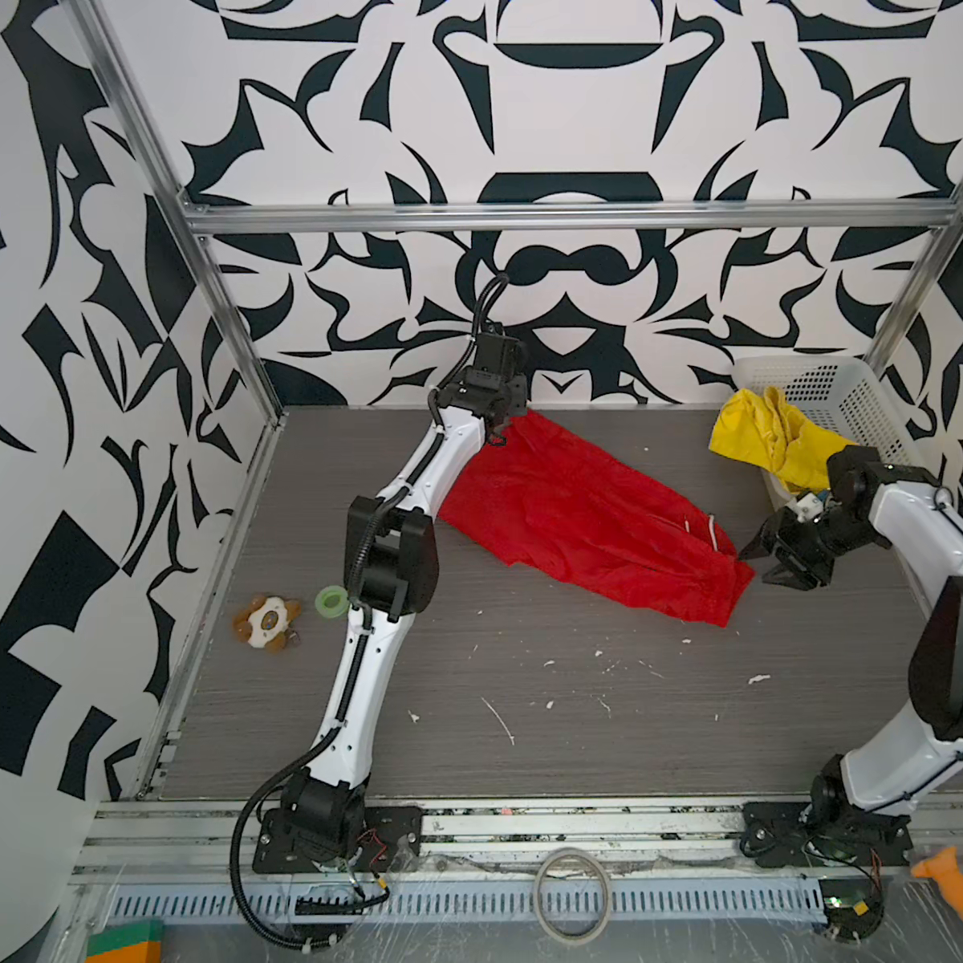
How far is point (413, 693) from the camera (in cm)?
87.7
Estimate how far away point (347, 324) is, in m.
1.133
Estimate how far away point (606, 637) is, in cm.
92.9
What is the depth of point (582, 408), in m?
1.270
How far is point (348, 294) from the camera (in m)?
1.086
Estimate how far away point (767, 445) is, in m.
1.017
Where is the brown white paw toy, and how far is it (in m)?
(269, 621), 0.912 m
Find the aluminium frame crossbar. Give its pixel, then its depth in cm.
(942, 216), 96.0 cm
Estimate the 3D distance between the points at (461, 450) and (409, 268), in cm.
45.7
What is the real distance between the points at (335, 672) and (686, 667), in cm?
50.7
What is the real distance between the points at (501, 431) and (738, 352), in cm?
49.3
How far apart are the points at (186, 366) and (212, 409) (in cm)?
10.1
